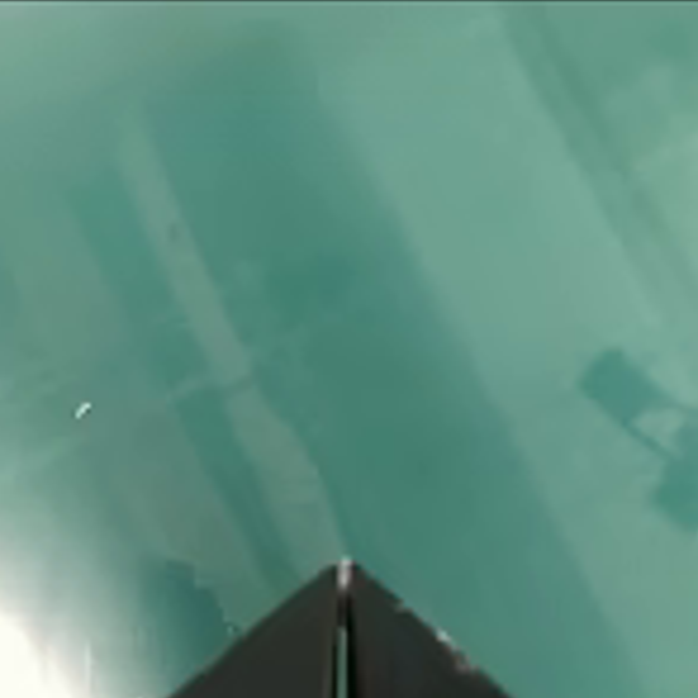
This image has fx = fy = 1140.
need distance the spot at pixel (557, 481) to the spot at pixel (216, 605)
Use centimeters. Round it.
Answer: The distance is about 15 centimeters.
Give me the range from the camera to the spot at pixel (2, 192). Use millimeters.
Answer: Looks like 468 millimeters.
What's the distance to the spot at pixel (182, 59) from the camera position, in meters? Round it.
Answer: Approximately 0.49 meters.
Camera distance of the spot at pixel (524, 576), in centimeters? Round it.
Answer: Somewhere near 46 centimeters.
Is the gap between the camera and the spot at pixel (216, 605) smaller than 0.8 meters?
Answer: yes
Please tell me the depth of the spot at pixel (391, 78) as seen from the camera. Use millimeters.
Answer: I'd say 504 millimeters.
